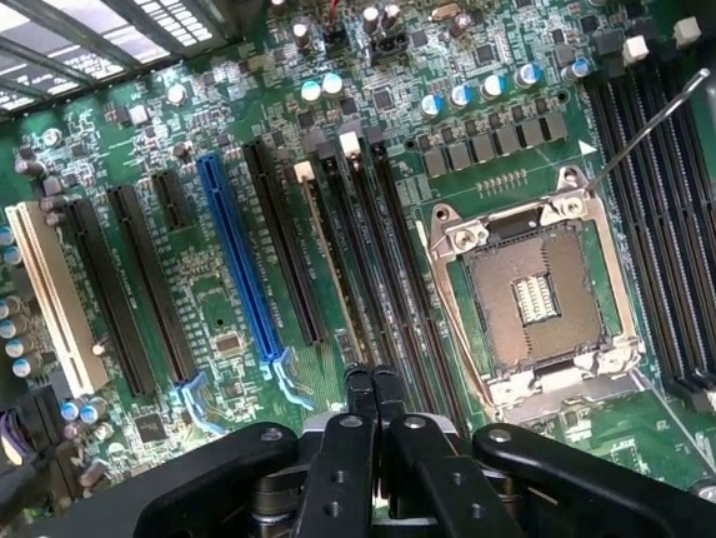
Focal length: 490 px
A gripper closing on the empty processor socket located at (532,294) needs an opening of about 48 mm.
